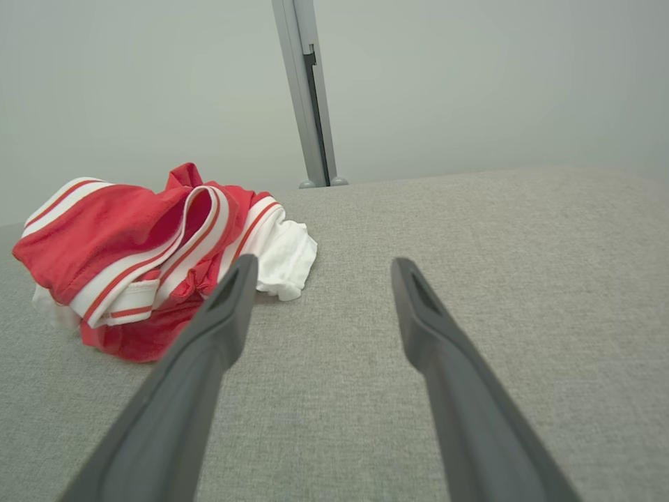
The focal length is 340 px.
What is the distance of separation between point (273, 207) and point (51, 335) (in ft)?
0.697

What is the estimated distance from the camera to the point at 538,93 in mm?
602

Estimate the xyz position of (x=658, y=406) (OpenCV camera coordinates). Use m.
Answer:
(0.170, 0.082, 0.174)

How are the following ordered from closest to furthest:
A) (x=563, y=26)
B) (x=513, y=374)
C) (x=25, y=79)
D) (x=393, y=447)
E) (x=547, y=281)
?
(x=393, y=447)
(x=513, y=374)
(x=547, y=281)
(x=563, y=26)
(x=25, y=79)

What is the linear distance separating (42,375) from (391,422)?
251 millimetres

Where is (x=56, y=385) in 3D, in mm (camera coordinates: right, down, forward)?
(-196, 95, 232)

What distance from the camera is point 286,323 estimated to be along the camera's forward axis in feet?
0.806

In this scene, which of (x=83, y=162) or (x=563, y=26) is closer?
(x=563, y=26)

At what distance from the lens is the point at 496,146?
664 millimetres

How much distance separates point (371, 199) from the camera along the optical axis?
1.291 ft

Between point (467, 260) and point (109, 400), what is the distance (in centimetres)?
27.7

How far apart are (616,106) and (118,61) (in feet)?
3.054

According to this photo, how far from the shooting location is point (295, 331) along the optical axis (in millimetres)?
239

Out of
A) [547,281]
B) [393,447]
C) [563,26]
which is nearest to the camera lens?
[393,447]

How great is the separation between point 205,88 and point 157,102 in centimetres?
11.0

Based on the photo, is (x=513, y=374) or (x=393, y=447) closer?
(x=393, y=447)

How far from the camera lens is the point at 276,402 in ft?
0.658

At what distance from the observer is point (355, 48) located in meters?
0.590

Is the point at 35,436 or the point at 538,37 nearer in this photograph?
the point at 35,436

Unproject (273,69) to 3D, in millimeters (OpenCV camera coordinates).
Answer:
(-113, -336, 621)

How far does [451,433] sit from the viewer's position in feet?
0.215

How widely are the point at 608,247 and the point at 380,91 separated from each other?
1.577 feet

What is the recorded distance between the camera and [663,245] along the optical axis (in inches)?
10.57
